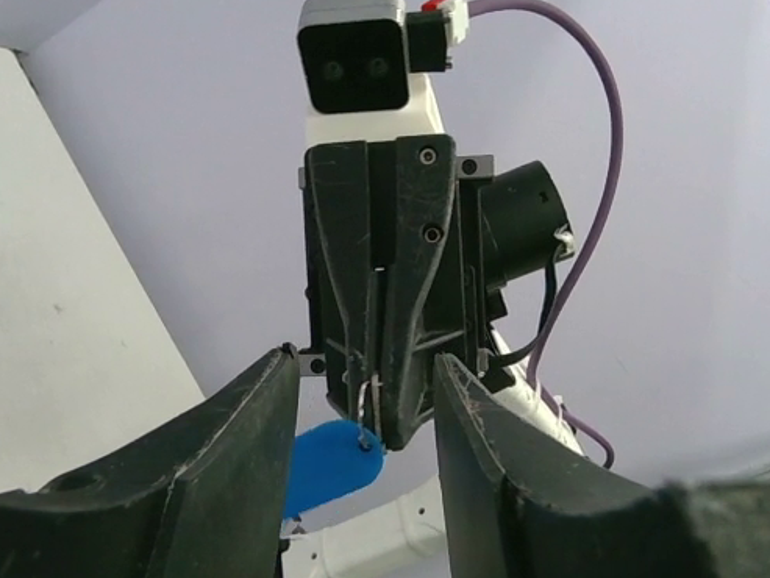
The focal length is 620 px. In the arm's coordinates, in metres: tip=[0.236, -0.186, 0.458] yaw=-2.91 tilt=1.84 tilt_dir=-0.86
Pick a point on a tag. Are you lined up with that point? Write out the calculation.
Tag: pixel (324, 470)
Spot straight below the gripper: left of the picture
Error right in the picture ≈ 0.022 m
Error up in the picture ≈ 0.000 m
Picture right, in the arm's axes = (cos(yaw), sin(yaw)) = (cos(-2.91), sin(-2.91)) = (-0.973, -0.230)
Picture up, in the arm's axes = (-sin(yaw), cos(yaw)) = (0.230, -0.973)
Move = error right × picture right + error up × picture up = 0.022 × (-0.973, -0.230) + 0.000 × (0.230, -0.973) = (-0.021, -0.005) m
New position = tip + move = (0.236, -0.186) + (-0.021, -0.005) = (0.215, -0.191) m
Length of the move = √((-0.021)² + (-0.005)²) = 0.022 m
Lined up (within 0.02 m)? 0.022 ≥ 0.02, so no
